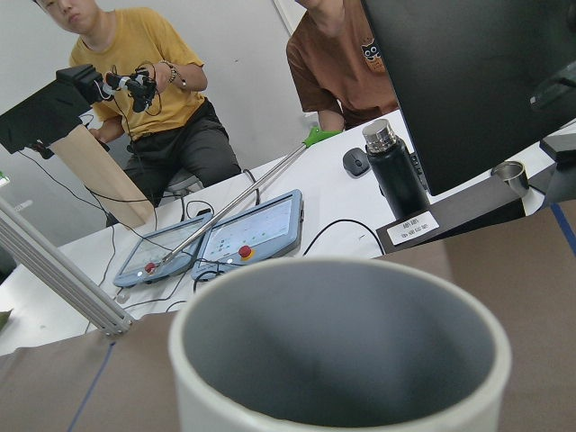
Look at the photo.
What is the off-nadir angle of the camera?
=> 60°
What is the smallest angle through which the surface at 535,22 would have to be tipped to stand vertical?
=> 3°
